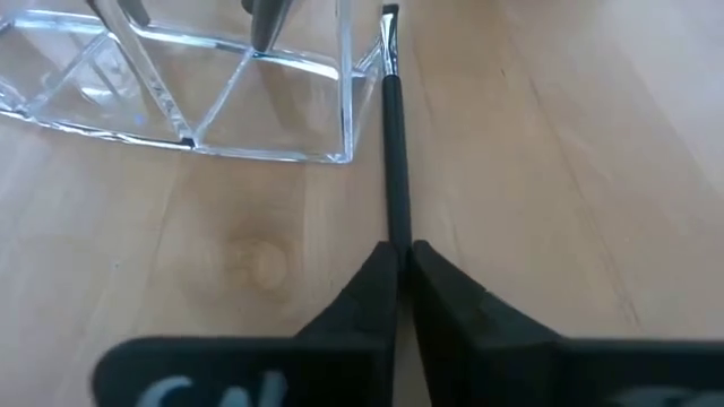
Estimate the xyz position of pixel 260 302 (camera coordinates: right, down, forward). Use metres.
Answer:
(-0.028, 0.027, 0.103)

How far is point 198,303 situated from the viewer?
10.2 centimetres

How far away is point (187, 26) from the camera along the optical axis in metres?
0.159

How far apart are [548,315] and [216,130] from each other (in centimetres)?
12.4

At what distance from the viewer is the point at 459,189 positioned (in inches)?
4.88

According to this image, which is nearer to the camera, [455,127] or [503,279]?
[503,279]

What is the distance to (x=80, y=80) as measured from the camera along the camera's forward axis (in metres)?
0.141

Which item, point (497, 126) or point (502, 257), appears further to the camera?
point (497, 126)

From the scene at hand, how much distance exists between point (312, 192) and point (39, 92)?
4.41 inches

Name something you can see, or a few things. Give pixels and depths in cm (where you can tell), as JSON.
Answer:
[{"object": "slim black makeup brush", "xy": [393, 147], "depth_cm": 12.8}, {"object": "clear container", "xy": [204, 96]}, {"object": "worktop", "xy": [543, 170], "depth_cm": 12.8}]

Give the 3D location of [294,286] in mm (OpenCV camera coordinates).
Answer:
(-19, 23, 106)

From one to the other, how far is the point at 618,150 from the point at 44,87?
0.704ft

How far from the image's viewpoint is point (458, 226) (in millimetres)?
117

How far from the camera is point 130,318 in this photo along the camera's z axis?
0.100 meters

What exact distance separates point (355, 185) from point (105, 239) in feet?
0.257

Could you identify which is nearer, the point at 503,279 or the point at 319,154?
the point at 503,279

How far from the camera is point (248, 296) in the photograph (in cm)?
10.4

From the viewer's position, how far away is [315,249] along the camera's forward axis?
0.112m
